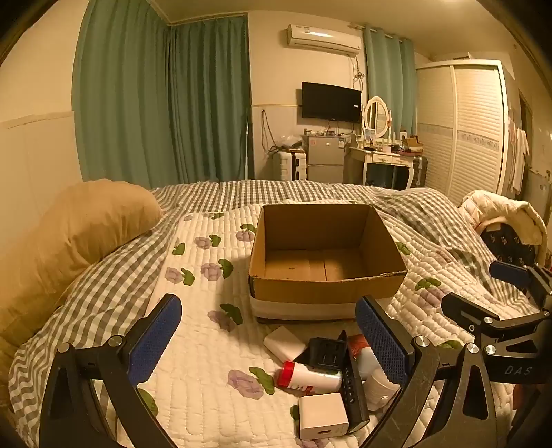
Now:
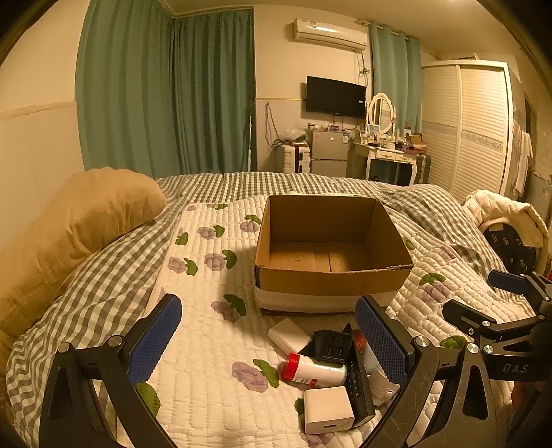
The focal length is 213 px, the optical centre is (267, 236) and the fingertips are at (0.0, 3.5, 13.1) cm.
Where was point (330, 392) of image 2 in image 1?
[325, 398]
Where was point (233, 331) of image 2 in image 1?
[228, 340]
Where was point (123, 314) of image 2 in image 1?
[122, 324]
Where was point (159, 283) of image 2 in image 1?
[156, 293]
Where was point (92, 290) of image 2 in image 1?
[92, 301]
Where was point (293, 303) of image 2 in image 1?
[287, 312]
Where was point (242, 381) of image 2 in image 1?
[238, 389]
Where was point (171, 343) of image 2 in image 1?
[168, 348]
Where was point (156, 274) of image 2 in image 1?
[153, 284]
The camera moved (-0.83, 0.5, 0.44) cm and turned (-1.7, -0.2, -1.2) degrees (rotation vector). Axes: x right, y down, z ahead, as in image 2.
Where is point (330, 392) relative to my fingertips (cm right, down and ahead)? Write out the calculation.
Match in image 1: (325, 398)
Lens distortion: too large to triangulate
Depth by eye ≈ 18.2 cm
Right of the camera ≈ 7.0 cm
Down from the camera ≈ 17.4 cm
From the fingertips = (right, down, depth) − fingertips = (7.0, 17.4, 18.2) − (0.0, 3.5, 13.1) = (7.0, 13.9, 5.1) cm
Would the fingertips close on that exact spot? no
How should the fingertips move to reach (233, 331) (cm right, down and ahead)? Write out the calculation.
Match in image 1: (228, 340)
Lens distortion: too large to triangulate
Depth by eye ≈ 26.5 cm
Right of the camera ≈ -4.7 cm
Down from the camera ≈ 12.9 cm
From the fingertips = (right, down, depth) − fingertips = (-4.7, 12.9, 26.5) − (0.0, 3.5, 13.1) = (-4.7, 9.4, 13.4) cm
Would the fingertips close on that exact spot? no
